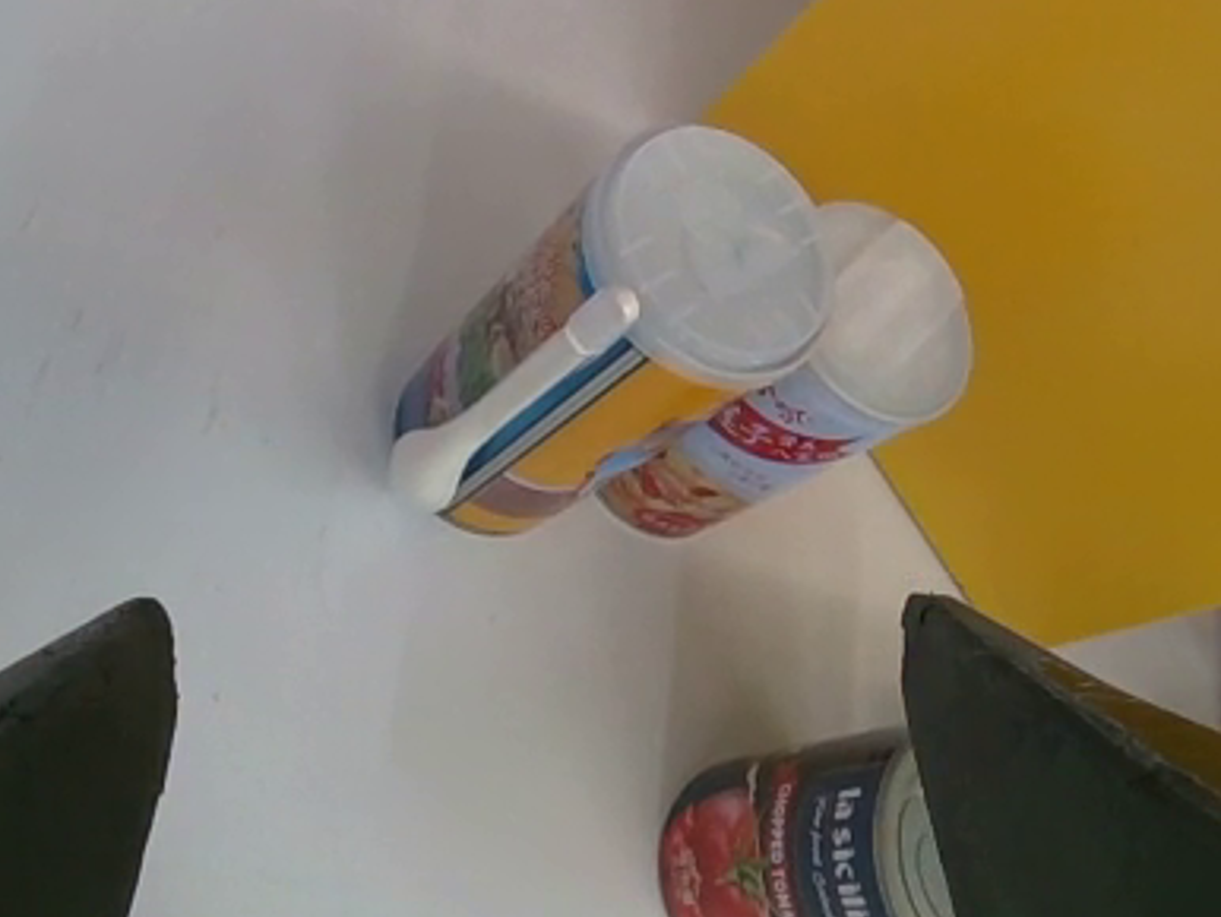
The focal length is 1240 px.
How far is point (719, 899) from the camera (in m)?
0.359
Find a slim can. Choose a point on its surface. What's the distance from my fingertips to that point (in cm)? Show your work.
Where the fingertips would meet: pixel (535, 627), depth ≈ 14.9 cm
Slim can: pixel (694, 232), depth ≈ 28.3 cm
Ahead = object depth − fingertip depth = 28.3 − 14.9 = 13.4 cm
Right of the fingertips ≈ 3.5 cm
Down from the fingertips ≈ -7.4 cm
Distance = √(ahead² + right² + down²) = √(13.4² + 3.5² + (-7.4)²) = 15.7 cm
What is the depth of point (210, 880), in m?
0.329
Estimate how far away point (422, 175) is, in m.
0.428
